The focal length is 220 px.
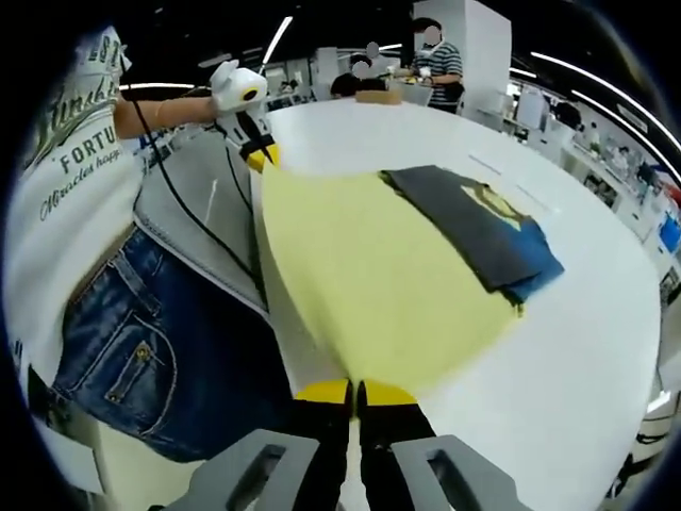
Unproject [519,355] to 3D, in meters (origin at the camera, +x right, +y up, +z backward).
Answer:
(0.166, -0.080, -0.168)

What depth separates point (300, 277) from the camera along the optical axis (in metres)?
0.173

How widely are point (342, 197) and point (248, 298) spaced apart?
190 mm

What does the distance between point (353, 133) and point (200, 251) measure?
0.629 meters

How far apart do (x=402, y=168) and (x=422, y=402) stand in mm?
416

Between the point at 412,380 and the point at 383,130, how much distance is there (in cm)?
74.7

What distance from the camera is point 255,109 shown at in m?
0.262

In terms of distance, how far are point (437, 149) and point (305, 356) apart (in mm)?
598

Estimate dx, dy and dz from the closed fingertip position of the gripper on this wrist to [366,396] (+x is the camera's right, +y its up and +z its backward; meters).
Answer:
(-0.005, 0.001, 0.037)

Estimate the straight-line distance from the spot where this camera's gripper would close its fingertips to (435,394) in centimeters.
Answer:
8.2

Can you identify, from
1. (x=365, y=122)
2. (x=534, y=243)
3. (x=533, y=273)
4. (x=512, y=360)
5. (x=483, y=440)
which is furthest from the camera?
(x=365, y=122)

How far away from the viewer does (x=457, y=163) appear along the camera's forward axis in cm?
45.9

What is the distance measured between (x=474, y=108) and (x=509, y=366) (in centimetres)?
301.5

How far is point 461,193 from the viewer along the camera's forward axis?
334mm

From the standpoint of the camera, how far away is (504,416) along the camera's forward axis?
13.5 cm

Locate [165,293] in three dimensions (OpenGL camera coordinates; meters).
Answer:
(-0.150, -0.015, -0.135)

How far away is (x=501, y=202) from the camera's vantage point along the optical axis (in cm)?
31.9

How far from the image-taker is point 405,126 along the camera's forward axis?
0.695 metres

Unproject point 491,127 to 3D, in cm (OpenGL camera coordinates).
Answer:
(172.5, 182.8, -196.9)

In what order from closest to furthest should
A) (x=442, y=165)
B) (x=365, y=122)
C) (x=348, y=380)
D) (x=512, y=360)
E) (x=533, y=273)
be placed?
(x=348, y=380) < (x=512, y=360) < (x=533, y=273) < (x=442, y=165) < (x=365, y=122)

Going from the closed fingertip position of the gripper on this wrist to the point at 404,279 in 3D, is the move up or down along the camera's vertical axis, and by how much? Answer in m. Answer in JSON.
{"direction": "up", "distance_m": 0.050}

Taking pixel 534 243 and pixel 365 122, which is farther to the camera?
pixel 365 122

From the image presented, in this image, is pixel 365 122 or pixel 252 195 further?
pixel 365 122

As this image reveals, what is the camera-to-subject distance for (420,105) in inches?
45.31

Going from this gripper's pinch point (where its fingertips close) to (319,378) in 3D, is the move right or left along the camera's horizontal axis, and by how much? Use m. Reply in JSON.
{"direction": "left", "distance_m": 0.040}

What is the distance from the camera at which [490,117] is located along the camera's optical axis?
1878mm

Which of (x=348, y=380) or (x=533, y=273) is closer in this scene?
(x=348, y=380)
